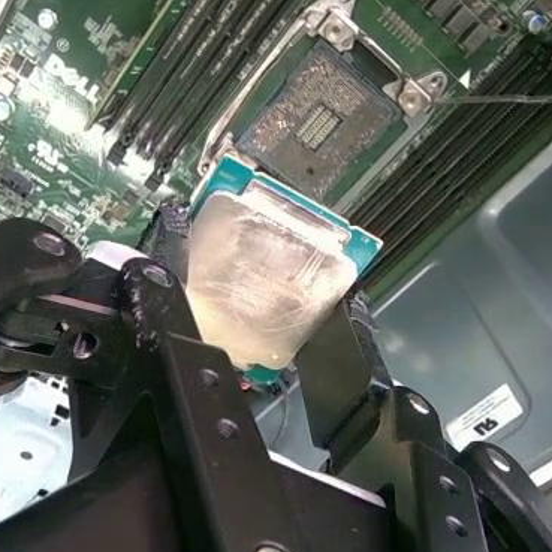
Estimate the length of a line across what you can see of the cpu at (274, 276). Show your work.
Actual size ≈ 4.4 cm
Endpoints: (190, 208), (324, 317)
Apparent size = √((324 - 190)² + (317 - 208)²) = 173 px
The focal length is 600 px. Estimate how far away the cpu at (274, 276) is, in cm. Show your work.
Distance = focal length × actual size / apparent size = 600 × 4.4 / 173 = 15.3 cm
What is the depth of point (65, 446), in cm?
27.9
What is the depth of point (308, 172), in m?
0.281
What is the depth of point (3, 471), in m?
0.291
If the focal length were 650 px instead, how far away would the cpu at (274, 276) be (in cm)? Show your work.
Distance = focal length × actual size / apparent size = 650 × 4.4 / 173 = 16.5 cm
